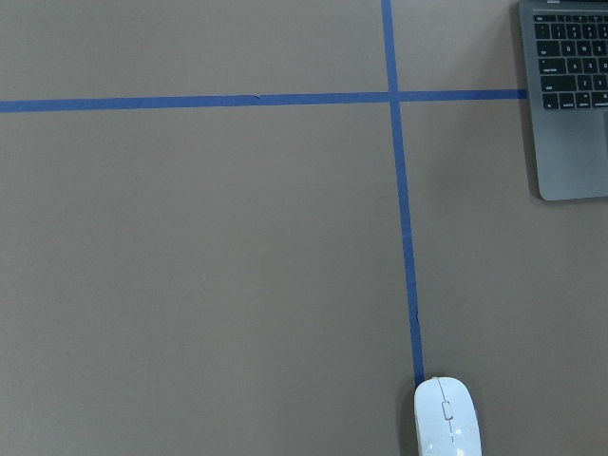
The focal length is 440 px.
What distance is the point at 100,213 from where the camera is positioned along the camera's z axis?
38.5 cm

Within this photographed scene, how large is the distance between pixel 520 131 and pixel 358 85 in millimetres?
177

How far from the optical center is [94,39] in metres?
0.39

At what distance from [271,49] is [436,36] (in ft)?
0.55

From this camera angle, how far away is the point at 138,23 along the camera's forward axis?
1.303 ft

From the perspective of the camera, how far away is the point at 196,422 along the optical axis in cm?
38.9

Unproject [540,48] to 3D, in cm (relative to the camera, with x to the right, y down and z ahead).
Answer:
(24.4, -18.7, 45.4)

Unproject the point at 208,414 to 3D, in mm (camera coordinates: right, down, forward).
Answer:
(-85, 164, 391)

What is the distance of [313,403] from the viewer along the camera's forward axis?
407 mm

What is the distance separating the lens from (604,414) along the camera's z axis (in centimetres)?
45.5

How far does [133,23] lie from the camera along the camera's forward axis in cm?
39.6

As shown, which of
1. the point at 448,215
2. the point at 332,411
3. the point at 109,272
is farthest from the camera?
the point at 448,215

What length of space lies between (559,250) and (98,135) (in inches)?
18.18

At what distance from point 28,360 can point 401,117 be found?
0.40 m

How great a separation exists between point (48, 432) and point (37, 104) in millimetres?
281

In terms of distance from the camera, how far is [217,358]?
395mm

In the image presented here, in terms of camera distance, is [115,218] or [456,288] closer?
[115,218]

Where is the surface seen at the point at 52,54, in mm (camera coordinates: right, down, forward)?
(-220, -153, 384)

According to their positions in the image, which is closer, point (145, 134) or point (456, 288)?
point (145, 134)

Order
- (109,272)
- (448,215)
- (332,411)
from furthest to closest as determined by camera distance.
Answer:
(448,215) > (332,411) > (109,272)

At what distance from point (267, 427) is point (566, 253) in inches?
13.68

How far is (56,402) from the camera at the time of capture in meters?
0.37
